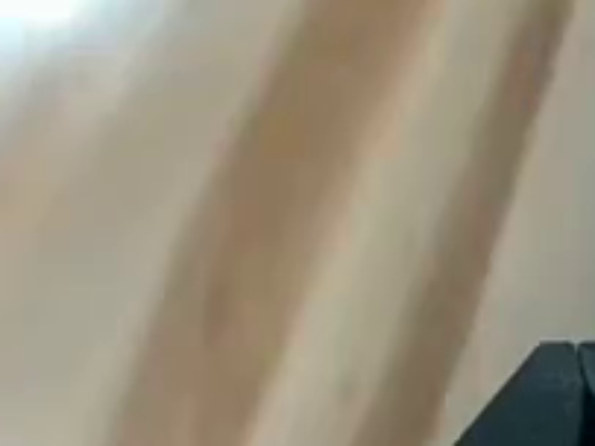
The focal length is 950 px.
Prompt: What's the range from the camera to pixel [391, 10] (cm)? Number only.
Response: 30.0

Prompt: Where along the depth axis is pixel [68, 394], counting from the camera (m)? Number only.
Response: 0.252

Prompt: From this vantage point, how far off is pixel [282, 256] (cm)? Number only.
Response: 25.9

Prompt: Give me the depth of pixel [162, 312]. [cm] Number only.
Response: 25.9

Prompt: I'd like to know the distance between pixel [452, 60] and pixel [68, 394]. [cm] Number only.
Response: 14.0

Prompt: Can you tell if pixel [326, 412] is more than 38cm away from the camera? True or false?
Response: false

